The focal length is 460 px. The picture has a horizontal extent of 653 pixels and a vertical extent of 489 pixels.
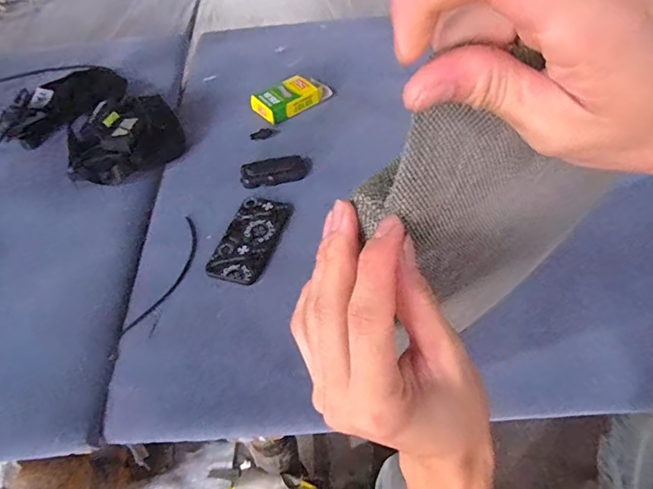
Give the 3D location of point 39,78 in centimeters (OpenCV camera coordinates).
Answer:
(-61.8, -35.9, 99.6)

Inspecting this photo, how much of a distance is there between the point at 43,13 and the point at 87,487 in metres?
1.450

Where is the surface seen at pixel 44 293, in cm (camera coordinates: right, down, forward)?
(-41.3, 7.2, 67.6)

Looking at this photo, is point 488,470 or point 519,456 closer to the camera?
point 488,470

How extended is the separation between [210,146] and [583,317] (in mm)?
668

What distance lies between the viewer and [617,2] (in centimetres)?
13.9

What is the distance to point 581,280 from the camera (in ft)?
2.086

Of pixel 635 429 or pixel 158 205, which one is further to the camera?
pixel 158 205

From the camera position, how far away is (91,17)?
154.7 centimetres

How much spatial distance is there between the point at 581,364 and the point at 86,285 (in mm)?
697

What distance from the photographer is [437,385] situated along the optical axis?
22.4cm

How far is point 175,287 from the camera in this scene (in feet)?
2.232

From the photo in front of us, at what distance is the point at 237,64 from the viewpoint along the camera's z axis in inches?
40.27

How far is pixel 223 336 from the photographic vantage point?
0.641 metres

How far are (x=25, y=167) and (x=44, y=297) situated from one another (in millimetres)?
302

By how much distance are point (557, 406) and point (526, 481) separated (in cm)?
70.4

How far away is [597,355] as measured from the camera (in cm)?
60.1

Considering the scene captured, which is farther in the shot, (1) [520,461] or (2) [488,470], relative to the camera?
(1) [520,461]

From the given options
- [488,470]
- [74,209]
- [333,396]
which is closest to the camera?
[333,396]

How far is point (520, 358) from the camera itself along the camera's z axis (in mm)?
609

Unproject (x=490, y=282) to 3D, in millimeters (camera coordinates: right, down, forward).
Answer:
(237, 55, 668)

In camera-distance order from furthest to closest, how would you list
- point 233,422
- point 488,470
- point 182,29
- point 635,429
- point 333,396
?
point 182,29 → point 635,429 → point 233,422 → point 488,470 → point 333,396

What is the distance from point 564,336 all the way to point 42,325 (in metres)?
0.709
